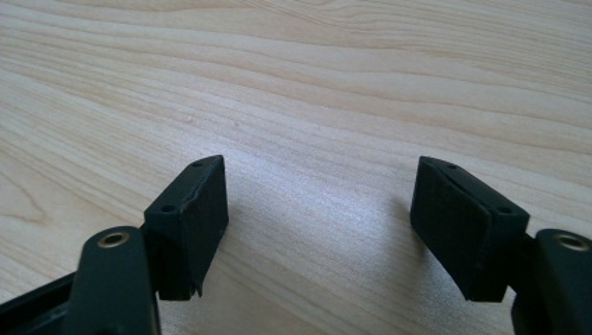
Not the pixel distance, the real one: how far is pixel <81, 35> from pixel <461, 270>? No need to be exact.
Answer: Approximately 0.19 metres.
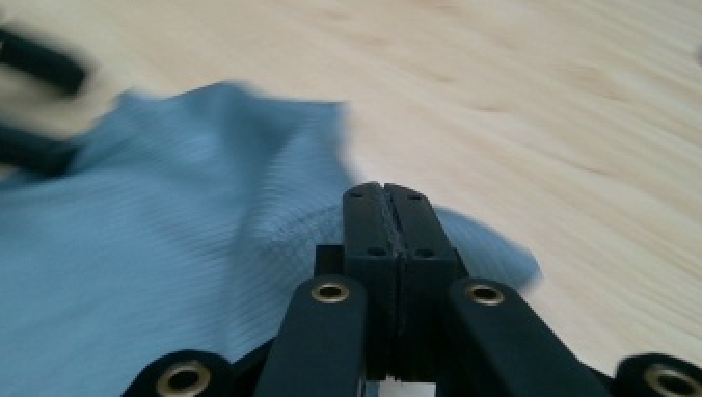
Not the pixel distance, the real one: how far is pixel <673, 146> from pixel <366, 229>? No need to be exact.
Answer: Approximately 0.24 metres.
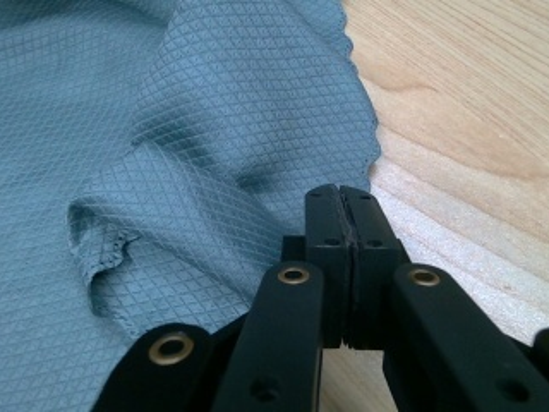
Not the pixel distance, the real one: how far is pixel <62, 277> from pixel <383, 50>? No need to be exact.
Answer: Approximately 0.14 metres.
